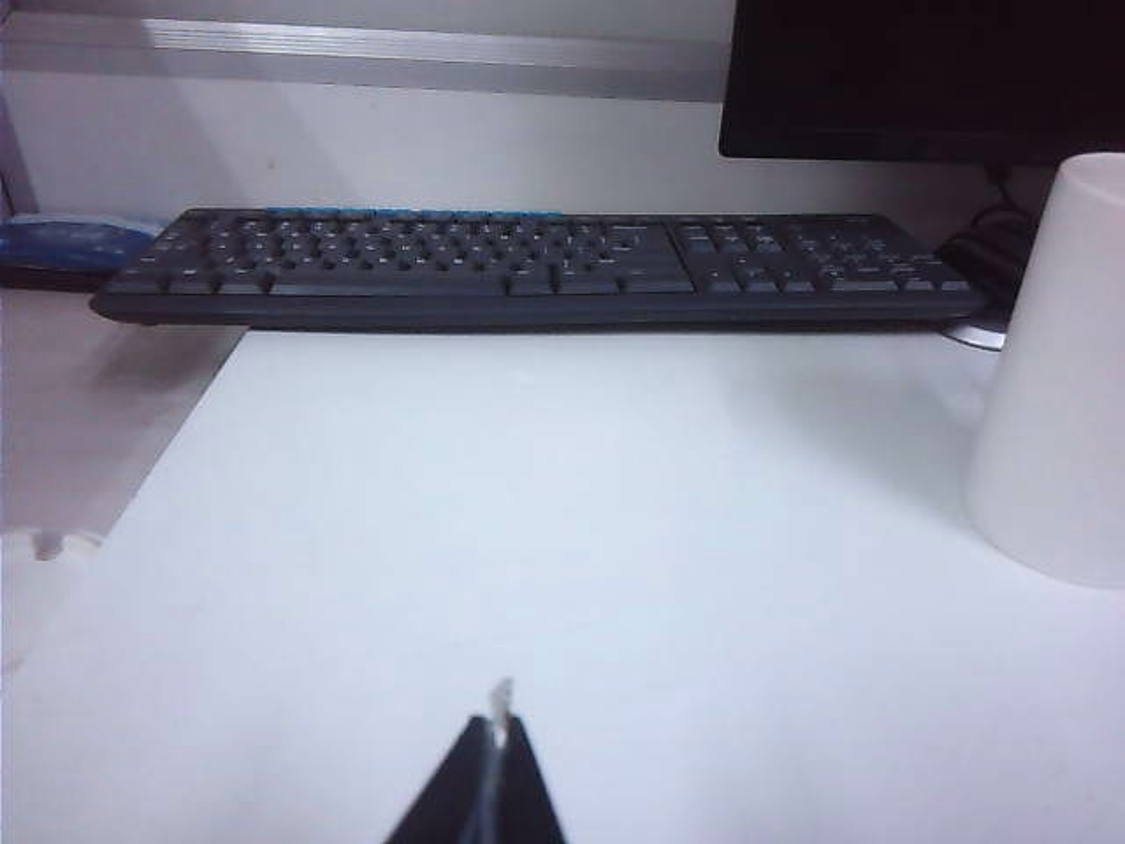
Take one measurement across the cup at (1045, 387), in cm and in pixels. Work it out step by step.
Real size: about 12.1 cm
Edges: (1045, 204), (1045, 574)
Size in pixels = 574 - 204 = 370 px
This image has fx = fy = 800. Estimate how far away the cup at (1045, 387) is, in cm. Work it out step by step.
Distance = focal length * real size / size in pixels = 800 * 12.1 / 370 = 26.2 cm
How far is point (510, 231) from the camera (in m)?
0.473
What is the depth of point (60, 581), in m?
0.310
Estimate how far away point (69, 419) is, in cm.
41.1
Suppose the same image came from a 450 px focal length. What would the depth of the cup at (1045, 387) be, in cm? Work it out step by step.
Distance = focal length * real size / size in pixels = 450 * 12.1 / 370 = 14.7 cm
